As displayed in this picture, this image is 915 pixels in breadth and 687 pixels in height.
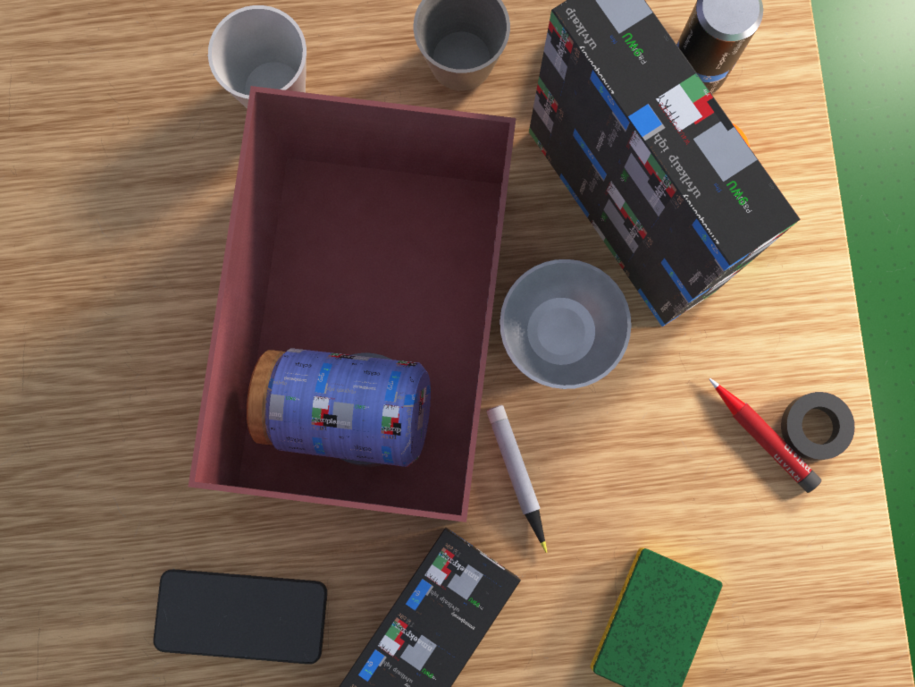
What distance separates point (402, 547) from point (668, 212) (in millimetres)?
374

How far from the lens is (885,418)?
167.4 cm

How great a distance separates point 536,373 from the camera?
1002 millimetres

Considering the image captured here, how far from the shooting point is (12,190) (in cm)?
104.8

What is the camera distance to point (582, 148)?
92.9 centimetres

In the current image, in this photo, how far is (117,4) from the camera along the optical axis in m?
1.072

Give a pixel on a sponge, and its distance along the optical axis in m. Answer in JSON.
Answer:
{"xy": [656, 623], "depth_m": 0.969}

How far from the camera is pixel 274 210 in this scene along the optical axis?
1020 mm

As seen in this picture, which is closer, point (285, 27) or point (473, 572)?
point (473, 572)

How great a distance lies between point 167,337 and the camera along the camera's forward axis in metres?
1.029

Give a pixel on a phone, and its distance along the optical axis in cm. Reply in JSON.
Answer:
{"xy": [240, 616], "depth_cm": 98.8}

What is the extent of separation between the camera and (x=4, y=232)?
1.043 metres

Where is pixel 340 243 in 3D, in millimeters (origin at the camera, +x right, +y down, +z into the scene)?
(-102, -88, 1038)

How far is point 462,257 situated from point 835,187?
33.7 cm

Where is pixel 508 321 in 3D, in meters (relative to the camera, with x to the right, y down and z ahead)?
(0.044, -0.019, 1.005)

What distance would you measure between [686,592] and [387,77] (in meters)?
0.518

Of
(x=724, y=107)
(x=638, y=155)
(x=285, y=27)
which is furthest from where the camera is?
(x=724, y=107)

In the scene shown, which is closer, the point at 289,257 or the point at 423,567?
the point at 423,567

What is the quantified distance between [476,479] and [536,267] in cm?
18.9
